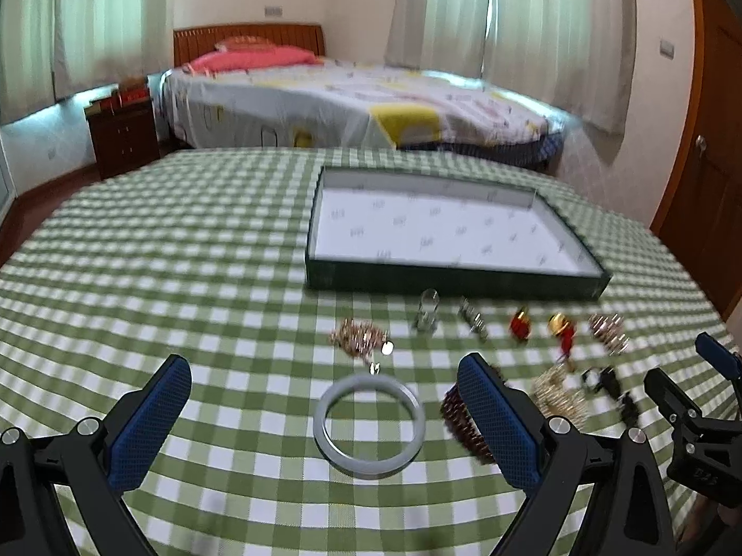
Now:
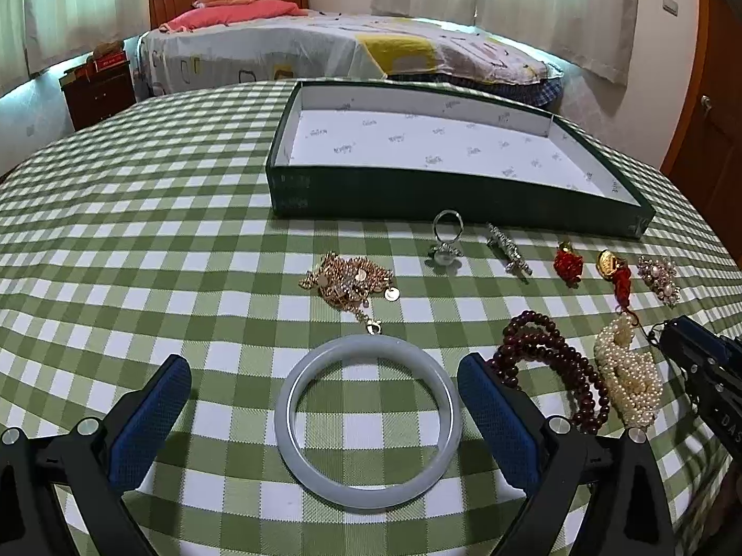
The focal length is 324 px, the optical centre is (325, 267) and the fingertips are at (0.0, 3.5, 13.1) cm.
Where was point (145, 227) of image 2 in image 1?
[208, 288]
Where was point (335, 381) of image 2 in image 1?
[349, 401]
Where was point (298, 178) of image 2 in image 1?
[327, 265]
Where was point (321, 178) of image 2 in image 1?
[342, 267]
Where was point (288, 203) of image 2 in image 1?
[318, 280]
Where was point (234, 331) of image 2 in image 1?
[285, 368]
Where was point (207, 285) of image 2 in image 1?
[263, 337]
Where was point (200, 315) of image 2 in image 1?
[260, 357]
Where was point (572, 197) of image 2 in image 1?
[530, 276]
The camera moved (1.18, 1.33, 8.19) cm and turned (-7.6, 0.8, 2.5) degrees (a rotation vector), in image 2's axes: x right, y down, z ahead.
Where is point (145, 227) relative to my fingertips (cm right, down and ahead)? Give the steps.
In image 1: (208, 288)
Lens distortion: too large to triangulate
Estimated depth ≈ 18.9 cm
Right of the camera ≈ -11.9 cm
Down from the camera ≈ -2.6 cm
Offset = (right, down, depth) - fingertips = (-11.9, -2.6, 18.9) - (0.0, 3.5, 13.1) = (-11.9, -6.1, 5.8) cm
If I closed now, would that point be between the fingertips? no
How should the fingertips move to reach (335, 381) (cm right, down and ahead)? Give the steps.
In image 1: (349, 401)
Lens distortion: too large to triangulate
Estimated depth ≈ 12.2 cm
Right of the camera ≈ 0.4 cm
Down from the camera ≈ 4.5 cm
Offset = (right, down, depth) - fingertips = (0.4, 4.5, 12.2) - (0.0, 3.5, 13.1) = (0.4, 1.0, -0.9) cm
If I closed now, would that point be between the fingertips? yes
